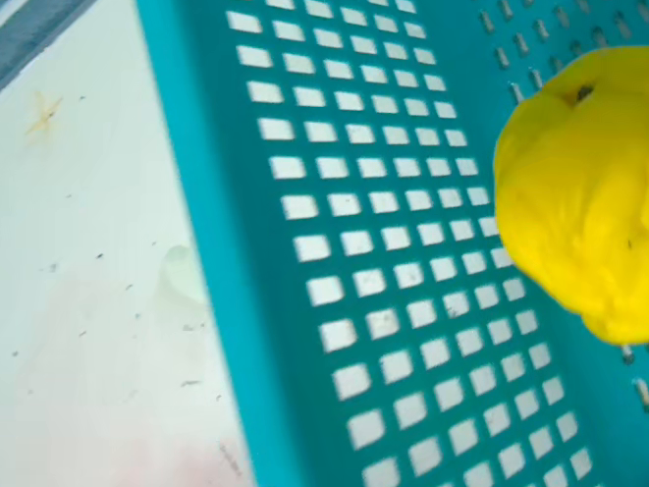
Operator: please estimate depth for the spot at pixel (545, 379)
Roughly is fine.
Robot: 20 centimetres.
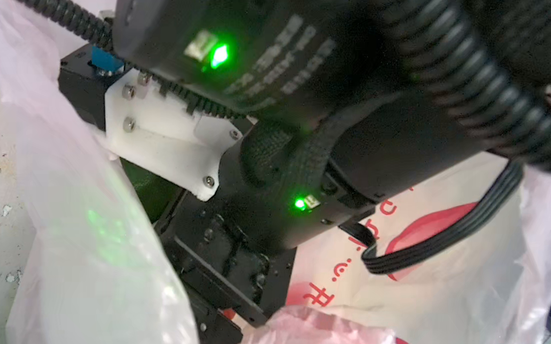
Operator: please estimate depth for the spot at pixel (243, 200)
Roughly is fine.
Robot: 15 centimetres.
